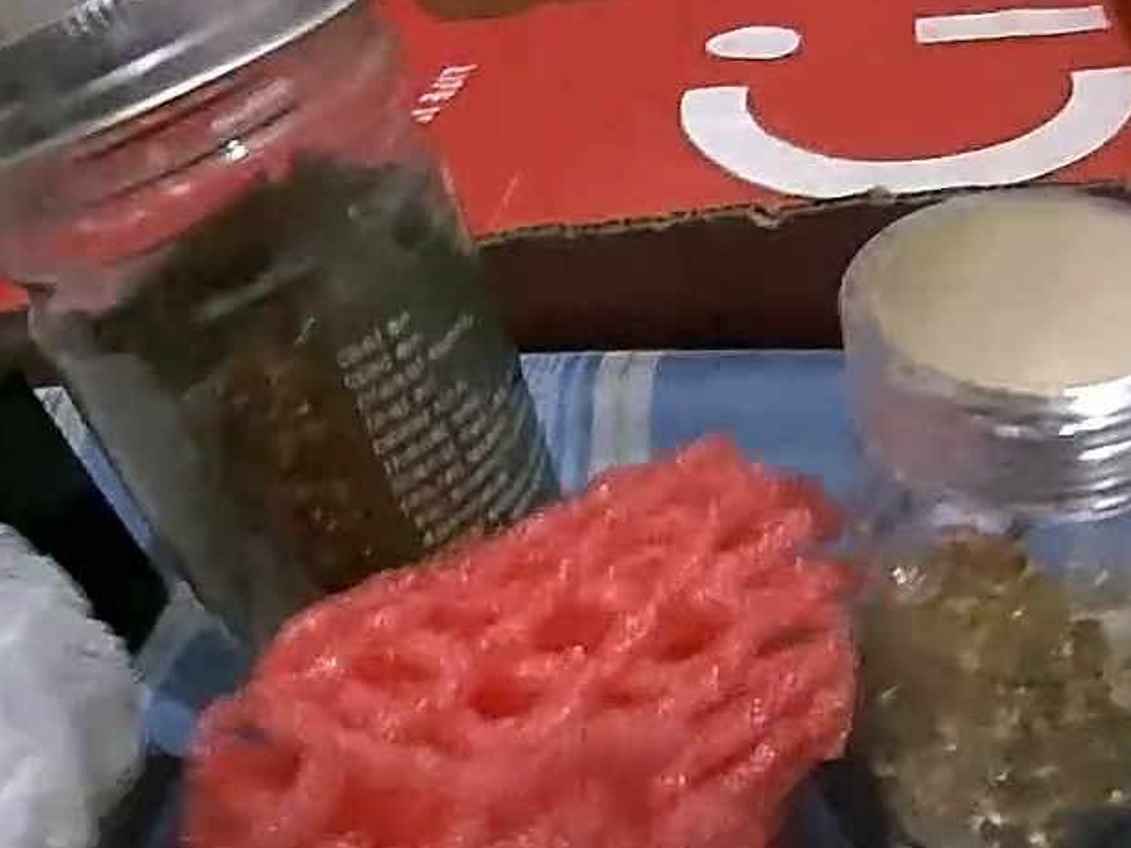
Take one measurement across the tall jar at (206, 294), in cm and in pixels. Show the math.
Actual size ≈ 5.2 cm
Edge pixels: (56, 367), (445, 181)
Size in pixels = √((445 - 56)² + (367 - 181)²) = 431 px
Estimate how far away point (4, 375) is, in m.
0.195
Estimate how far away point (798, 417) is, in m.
0.206
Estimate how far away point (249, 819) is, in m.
0.101
